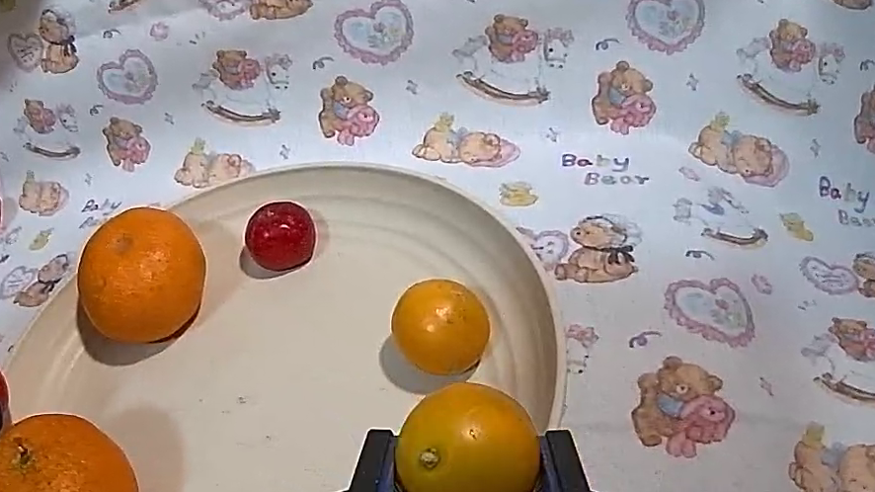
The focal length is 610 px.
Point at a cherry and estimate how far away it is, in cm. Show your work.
Pixel: (279, 233)
Edges: (280, 202), (280, 271)
Span in pixels = 271 - 202 = 69 px
Actual span ≈ 2.6 cm
Distance from the camera = focal length × actual span / span in pixels = 610 × 2.6 / 69 = 23.0 cm
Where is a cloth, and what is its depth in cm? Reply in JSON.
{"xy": [823, 380], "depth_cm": 17.7}
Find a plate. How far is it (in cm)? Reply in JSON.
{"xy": [252, 411], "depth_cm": 17.8}
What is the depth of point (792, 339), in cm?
19.2
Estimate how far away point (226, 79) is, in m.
0.27
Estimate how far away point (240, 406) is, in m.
0.18
